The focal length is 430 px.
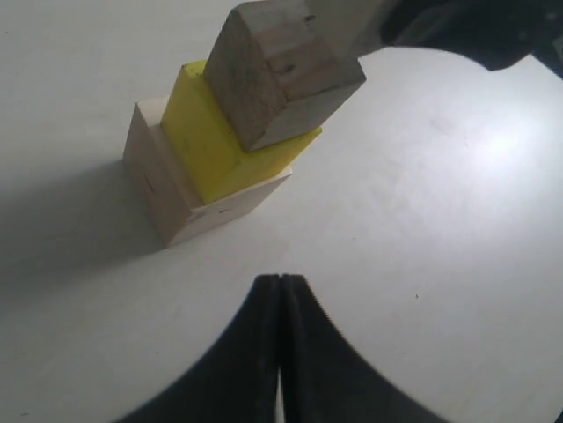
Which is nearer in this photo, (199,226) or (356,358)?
(356,358)

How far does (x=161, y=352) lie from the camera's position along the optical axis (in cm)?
29.5

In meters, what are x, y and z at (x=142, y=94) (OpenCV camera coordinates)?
(-0.115, -0.081, 0.365)

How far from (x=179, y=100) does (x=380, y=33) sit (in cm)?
12.2

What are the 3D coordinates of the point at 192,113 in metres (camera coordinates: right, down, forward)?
(-0.047, -0.042, 0.233)

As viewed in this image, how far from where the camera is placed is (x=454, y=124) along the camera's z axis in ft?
1.721

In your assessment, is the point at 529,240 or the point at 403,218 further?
the point at 529,240

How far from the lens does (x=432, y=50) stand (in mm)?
565

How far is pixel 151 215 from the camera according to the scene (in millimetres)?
324

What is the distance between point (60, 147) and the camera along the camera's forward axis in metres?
0.320

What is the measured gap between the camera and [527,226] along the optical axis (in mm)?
508

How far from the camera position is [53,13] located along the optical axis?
0.360 metres

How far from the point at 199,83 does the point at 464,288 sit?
34.0cm

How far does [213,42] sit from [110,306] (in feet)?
0.849

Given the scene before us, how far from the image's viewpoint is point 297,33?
18.7 centimetres

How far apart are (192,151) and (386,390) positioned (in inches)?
7.90

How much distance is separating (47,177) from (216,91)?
6.53 inches

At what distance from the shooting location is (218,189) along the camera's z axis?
246 millimetres

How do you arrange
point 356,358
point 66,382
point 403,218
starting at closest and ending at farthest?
point 356,358, point 66,382, point 403,218

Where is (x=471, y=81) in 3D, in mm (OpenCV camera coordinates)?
(251, -145, 574)

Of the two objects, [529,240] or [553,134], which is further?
[553,134]

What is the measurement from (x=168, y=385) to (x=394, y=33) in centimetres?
25.6

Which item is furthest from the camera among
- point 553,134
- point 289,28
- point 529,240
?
point 553,134
